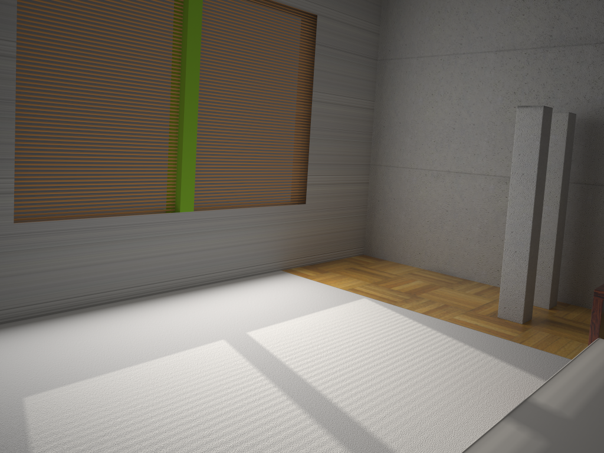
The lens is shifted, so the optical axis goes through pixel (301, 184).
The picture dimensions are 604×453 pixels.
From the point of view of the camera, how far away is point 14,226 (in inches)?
135

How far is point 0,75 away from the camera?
3.27 meters

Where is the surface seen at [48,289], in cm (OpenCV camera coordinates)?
(-176, 73, 361)

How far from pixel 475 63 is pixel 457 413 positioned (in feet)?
12.1

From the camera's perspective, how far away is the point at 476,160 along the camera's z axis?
5281 mm

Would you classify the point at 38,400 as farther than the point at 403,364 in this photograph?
No

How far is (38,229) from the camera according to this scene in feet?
11.6

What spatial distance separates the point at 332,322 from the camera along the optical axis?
3.84 m

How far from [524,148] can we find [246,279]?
2650 millimetres

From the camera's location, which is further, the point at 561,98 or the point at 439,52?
the point at 439,52

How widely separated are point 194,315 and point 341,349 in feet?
3.73

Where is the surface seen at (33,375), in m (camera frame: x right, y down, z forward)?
(-1.42, 1.00, 2.75)

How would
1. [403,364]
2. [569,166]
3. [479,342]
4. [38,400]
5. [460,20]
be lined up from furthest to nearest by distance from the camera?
[460,20], [569,166], [479,342], [403,364], [38,400]

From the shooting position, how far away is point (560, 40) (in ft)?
15.5

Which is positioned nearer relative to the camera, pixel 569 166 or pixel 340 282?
pixel 569 166

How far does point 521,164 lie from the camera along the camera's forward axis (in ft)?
13.2

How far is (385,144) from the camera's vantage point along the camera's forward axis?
6035 mm

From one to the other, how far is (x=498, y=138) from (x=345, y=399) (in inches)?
132

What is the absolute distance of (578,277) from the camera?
465 centimetres

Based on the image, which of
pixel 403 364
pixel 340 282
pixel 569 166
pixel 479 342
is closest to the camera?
pixel 403 364

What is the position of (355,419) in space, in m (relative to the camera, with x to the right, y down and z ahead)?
(0.26, 1.13, 2.51)

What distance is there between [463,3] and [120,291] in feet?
14.0

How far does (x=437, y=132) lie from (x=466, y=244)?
1.22m
